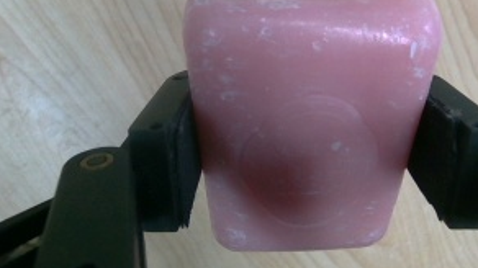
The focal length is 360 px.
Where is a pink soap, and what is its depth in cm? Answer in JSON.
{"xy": [311, 46], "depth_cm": 6.5}
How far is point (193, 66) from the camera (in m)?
0.067
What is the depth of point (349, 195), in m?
0.083
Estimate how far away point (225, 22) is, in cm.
6.3
